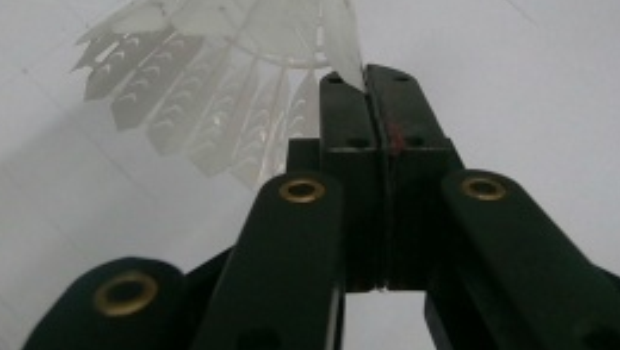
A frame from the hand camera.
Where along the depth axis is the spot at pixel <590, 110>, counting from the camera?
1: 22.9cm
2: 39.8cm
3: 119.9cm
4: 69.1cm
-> 1: 22.9cm
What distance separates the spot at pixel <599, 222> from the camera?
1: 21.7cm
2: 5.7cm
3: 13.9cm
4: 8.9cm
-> 1: 21.7cm
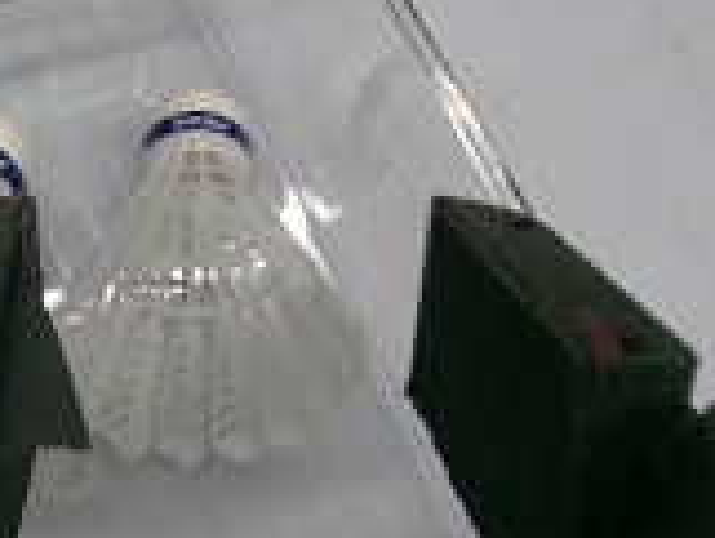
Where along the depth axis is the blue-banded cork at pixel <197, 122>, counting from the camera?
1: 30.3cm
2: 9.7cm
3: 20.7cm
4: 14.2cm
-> 3: 20.7cm
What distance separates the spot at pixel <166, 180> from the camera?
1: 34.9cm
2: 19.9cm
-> 2: 19.9cm
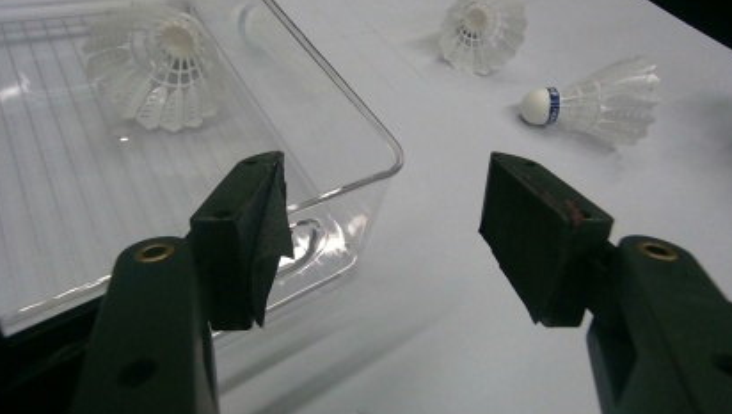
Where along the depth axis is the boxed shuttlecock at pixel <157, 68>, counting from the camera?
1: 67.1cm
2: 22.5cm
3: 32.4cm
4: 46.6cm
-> 2: 22.5cm
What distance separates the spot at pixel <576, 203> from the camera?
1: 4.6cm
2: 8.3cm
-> 2: 8.3cm
